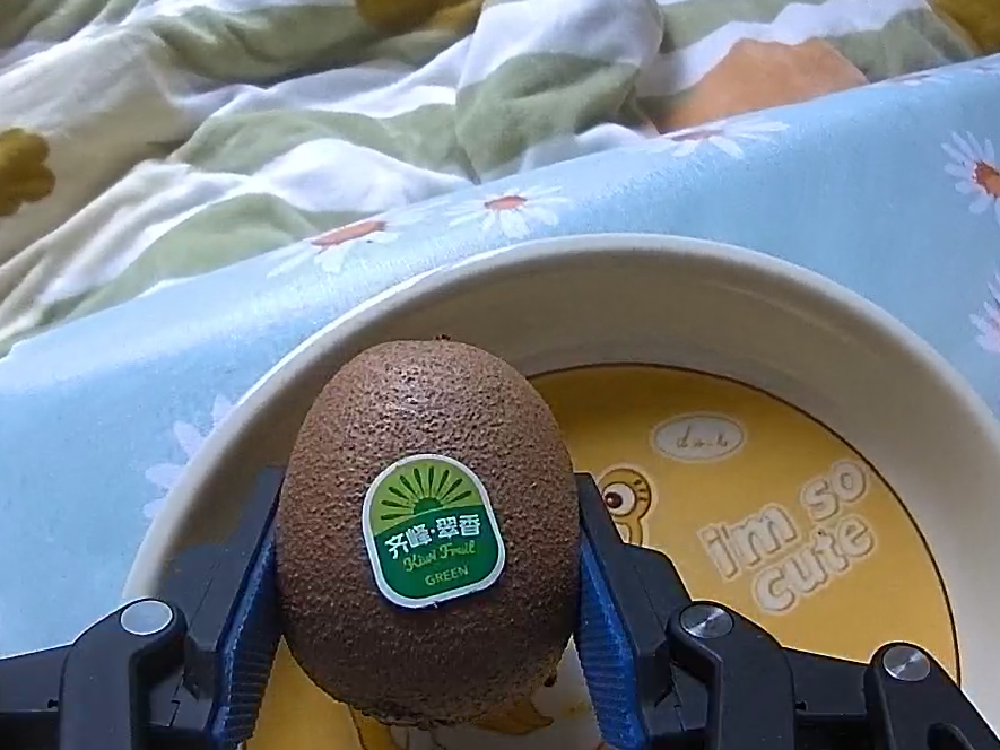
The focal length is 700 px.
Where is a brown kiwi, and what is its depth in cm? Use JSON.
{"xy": [429, 541], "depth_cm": 8.7}
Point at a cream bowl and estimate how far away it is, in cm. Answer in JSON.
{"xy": [989, 479], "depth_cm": 11.6}
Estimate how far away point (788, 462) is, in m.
0.14
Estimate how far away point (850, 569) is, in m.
0.13
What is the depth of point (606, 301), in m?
0.15
